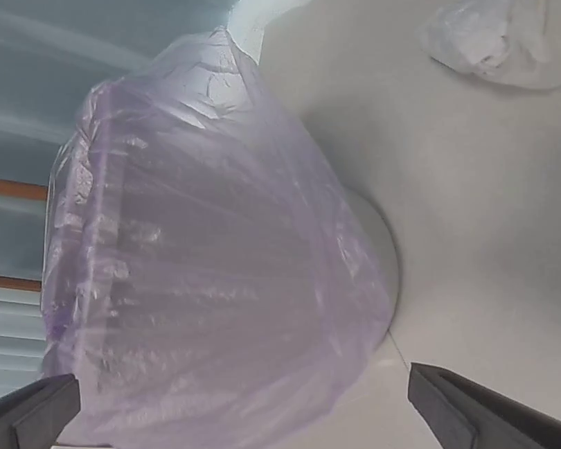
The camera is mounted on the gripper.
Input: how much farther is the spot at pixel x=4, y=380 compared to the spot at pixel x=406, y=219
Use meters. Roughly is fine.
Output: 0.89 meters.
Input: What's the range from the camera to the spot at pixel x=43, y=165? Use meters. Roughly is fine.
Output: 0.59 meters.
Input: Estimate the camera's range to the spot at pixel x=406, y=222. Use meters. Roughly is fine.
Output: 0.30 meters.
Input: 0.3 meters — is the spot at pixel x=485, y=356 closer than that to the camera?
Output: Yes.
Input: Estimate how far from the lens the spot at pixel x=13, y=98 is. Use meters. Roughly is fine.
Output: 0.49 meters.
Input: Is the camera more than 0.22 meters away from the spot at pixel x=82, y=85?
Output: Yes.
